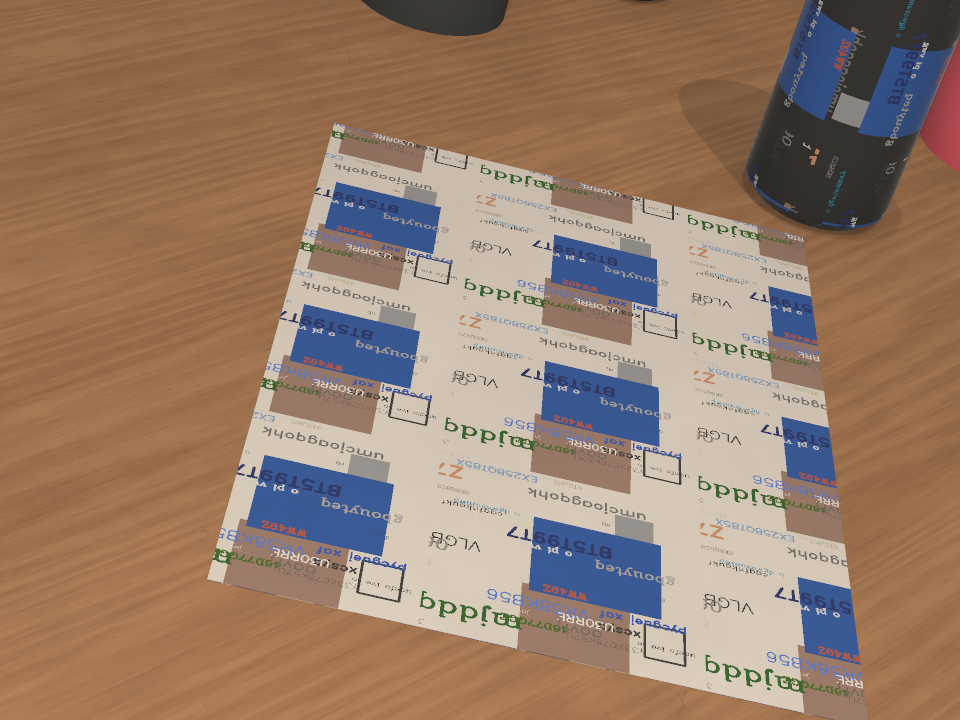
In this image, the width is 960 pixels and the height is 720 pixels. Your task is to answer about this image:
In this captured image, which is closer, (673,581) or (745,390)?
(673,581)

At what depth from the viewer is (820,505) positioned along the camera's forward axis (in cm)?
69.2

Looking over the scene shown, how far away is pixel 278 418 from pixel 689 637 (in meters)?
0.157

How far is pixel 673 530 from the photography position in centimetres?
66.1

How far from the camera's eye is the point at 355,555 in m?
0.613

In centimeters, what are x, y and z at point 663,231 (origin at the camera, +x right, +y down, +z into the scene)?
(7.8, -5.5, 82.4)

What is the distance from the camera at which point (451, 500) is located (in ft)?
2.120

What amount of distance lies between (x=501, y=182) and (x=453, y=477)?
205mm

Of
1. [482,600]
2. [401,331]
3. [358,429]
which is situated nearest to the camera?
[482,600]

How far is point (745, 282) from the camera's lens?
31.73 inches

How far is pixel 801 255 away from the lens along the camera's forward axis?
0.835 m

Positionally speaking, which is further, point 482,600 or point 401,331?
point 401,331

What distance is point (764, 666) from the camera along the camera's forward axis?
616 millimetres

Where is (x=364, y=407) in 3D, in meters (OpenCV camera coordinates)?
(-0.040, 0.017, 0.676)

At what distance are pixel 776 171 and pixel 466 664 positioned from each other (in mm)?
344

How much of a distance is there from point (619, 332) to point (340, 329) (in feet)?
0.372

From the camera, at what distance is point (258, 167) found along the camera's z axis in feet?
2.589

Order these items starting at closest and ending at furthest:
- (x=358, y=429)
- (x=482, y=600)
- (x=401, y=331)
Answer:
(x=482, y=600) → (x=358, y=429) → (x=401, y=331)

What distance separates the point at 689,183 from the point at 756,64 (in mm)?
146

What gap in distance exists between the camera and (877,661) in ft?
2.071

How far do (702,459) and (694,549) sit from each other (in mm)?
52

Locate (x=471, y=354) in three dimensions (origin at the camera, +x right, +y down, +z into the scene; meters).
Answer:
(-0.003, -0.002, 0.717)

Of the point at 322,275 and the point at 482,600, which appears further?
the point at 322,275
